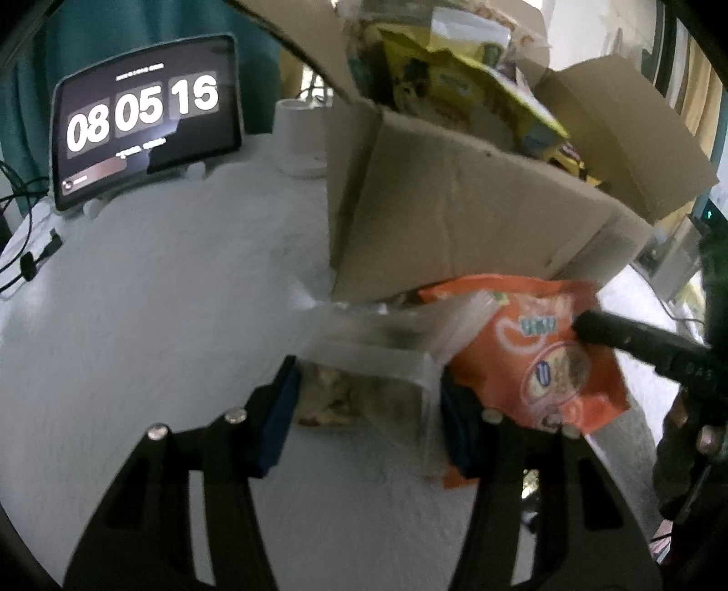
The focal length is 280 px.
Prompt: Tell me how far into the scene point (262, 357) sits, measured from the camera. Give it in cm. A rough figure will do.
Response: 14 centimeters.

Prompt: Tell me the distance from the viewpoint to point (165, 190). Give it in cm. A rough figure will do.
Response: 23 centimeters from the camera.

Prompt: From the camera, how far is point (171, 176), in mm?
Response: It's roughly 243 millimeters from the lens.

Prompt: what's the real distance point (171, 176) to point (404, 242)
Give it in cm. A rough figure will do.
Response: Just about 29 centimeters.

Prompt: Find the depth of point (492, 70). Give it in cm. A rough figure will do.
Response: Maybe 8 centimeters.

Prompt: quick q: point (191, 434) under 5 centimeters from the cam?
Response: nope

